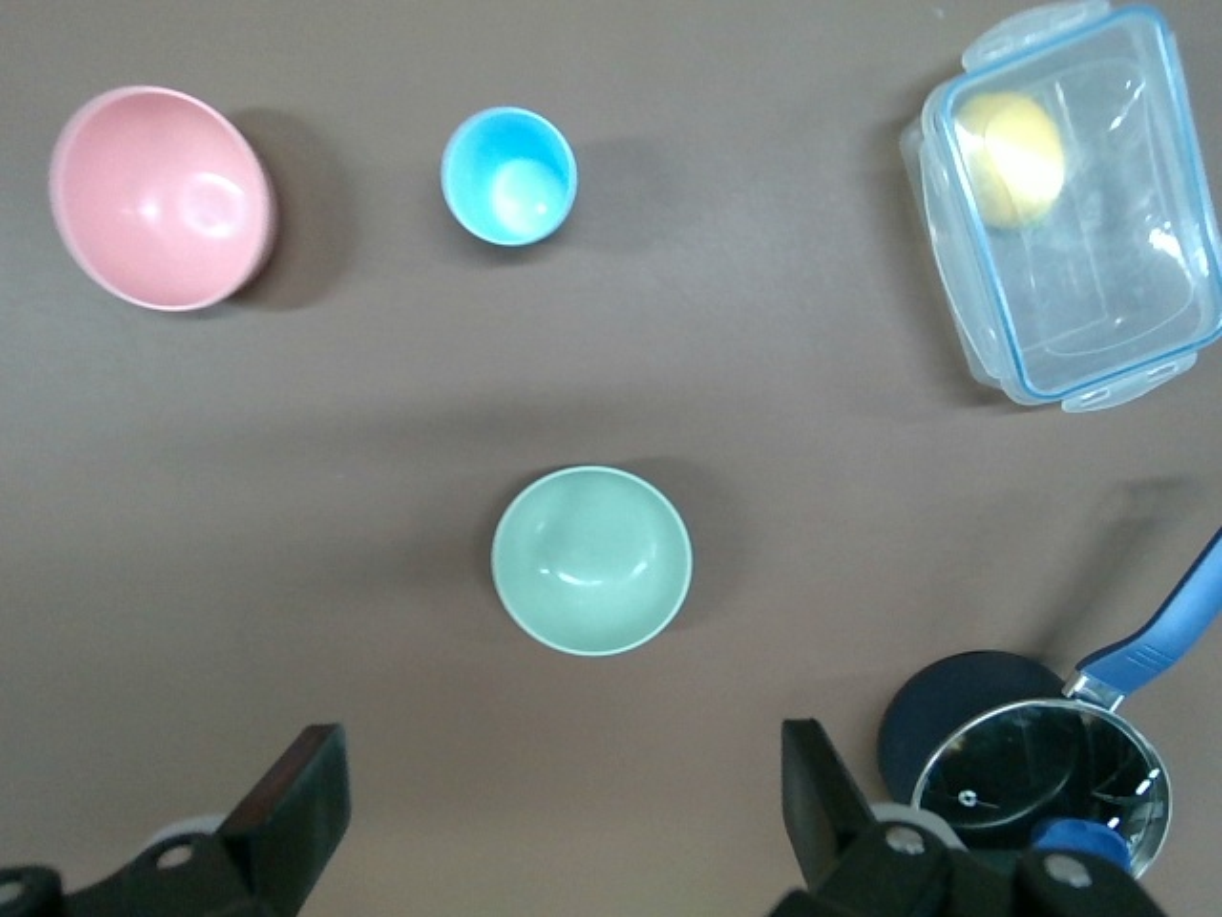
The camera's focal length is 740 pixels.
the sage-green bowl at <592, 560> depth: 55.5 centimeters
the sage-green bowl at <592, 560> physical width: 14.2 centimeters
